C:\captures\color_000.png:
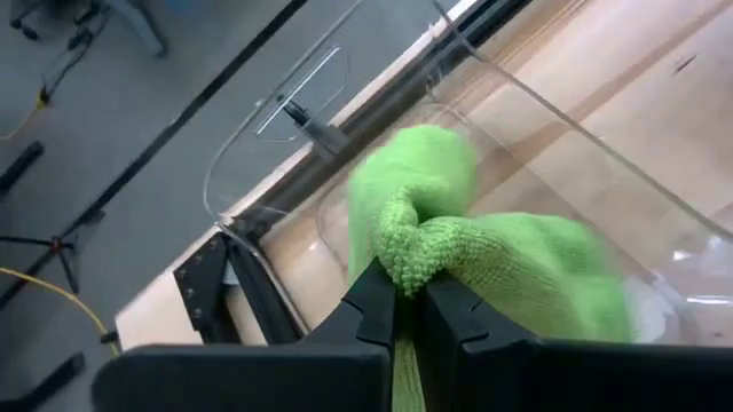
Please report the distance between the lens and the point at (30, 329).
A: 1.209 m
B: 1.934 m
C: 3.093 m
B: 1.934 m
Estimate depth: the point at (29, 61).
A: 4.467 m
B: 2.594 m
B: 2.594 m
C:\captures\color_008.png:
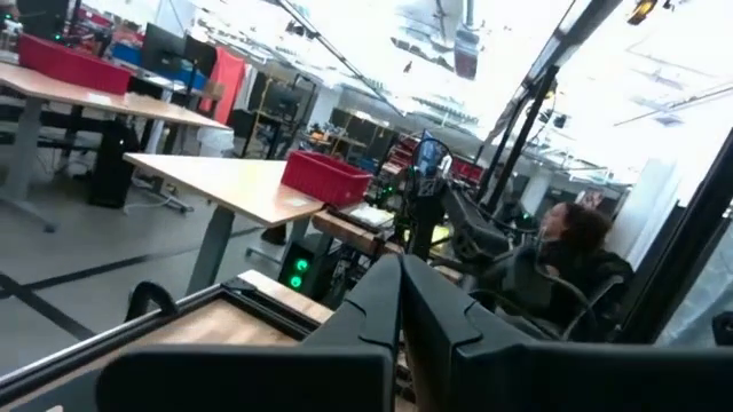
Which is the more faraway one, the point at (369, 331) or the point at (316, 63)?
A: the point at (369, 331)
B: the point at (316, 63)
B: the point at (316, 63)
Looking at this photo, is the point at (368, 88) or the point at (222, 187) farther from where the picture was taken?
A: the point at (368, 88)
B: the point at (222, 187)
A: the point at (368, 88)
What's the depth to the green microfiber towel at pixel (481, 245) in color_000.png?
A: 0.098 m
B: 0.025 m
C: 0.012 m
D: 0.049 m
A: 0.098 m
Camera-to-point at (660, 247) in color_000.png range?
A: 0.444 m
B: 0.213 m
B: 0.213 m
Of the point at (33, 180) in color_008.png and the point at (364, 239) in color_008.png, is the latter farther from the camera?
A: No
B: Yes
A: No
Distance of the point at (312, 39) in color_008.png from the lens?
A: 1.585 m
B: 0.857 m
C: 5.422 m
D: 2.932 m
C: 5.422 m
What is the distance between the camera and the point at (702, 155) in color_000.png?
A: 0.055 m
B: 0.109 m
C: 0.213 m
C: 0.213 m
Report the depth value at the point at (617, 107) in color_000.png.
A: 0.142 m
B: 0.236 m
B: 0.236 m
